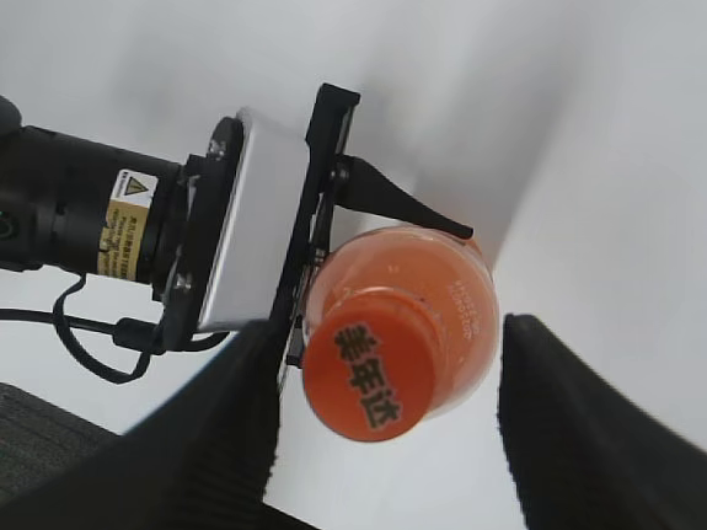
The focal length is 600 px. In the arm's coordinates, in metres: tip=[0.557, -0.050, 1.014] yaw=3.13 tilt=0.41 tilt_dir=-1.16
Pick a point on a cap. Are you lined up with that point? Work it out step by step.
Cap: at (371, 384)
Where the gripper would land: (392, 360)
Gap right in the picture ≈ -0.004 m
Gap up in the picture ≈ -0.005 m
Picture right, in the arm's axes = (cos(yaw), sin(yaw)) = (cos(3.13), sin(3.13)) = (-1.000, 0.012)
Picture up, in the arm's axes = (-sin(yaw), cos(yaw)) = (-0.012, -1.000)
Move = gap right × picture right + gap up × picture up = -0.004 × (-1.000, 0.012) + (-0.005) × (-0.012, -1.000) = (0.004, 0.005) m
Goal = tip + move = (0.557, -0.050) + (0.004, 0.005) = (0.561, -0.045) m
Length of the move = √(0.004² + 0.005²) = 0.006 m
Lined up (within 0.02 m)? 0.006 < 0.02, so yes
